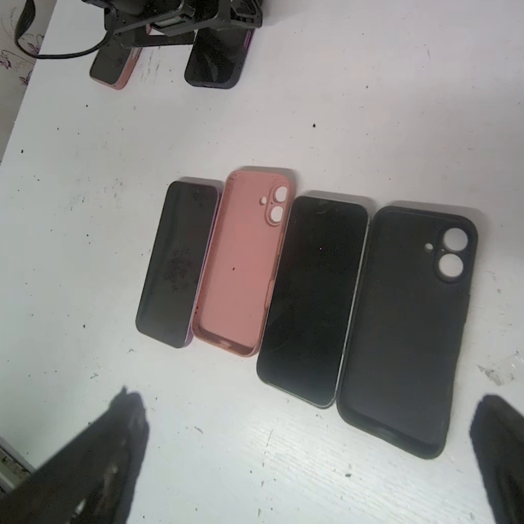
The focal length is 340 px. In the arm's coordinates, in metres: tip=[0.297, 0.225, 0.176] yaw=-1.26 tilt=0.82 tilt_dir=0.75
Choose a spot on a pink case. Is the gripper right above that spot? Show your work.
Pink case: at (245, 248)
Going straight down, the gripper lands at: (401, 350)
Offset right in the image ≈ -0.136 m
Offset up in the image ≈ 0.078 m
Image right, in the arm's axes = (cos(yaw), sin(yaw)) = (cos(-1.26), sin(-1.26)) = (0.306, -0.952)
Image up, in the arm's axes = (-sin(yaw), cos(yaw)) = (0.952, 0.306)
Move = offset right × image right + offset up × image up = -0.136 × (0.306, -0.952) + 0.078 × (0.952, 0.306) = (0.033, 0.153) m
Goal = tip + move = (0.297, 0.225) + (0.033, 0.153) = (0.330, 0.378) m
Length of the move = √(0.033² + 0.153²) = 0.157 m
Lined up (within 0.02 m)? 0.157 ≥ 0.02, so no
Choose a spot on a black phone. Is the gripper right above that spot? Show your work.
Black phone: at (184, 233)
Going straight down, the gripper lands at: (401, 350)
Offset right in the image ≈ -0.203 m
Offset up in the image ≈ 0.097 m
Image right, in the arm's axes = (cos(yaw), sin(yaw)) = (cos(-1.26), sin(-1.26)) = (0.306, -0.952)
Image up, in the arm's axes = (-sin(yaw), cos(yaw)) = (0.952, 0.306)
Move = offset right × image right + offset up × image up = -0.203 × (0.306, -0.952) + 0.097 × (0.952, 0.306) = (0.030, 0.223) m
Goal = tip + move = (0.297, 0.225) + (0.030, 0.223) = (0.327, 0.448) m
Length of the move = √(0.030² + 0.223²) = 0.225 m
Lined up (within 0.02 m)? 0.225 ≥ 0.02, so no
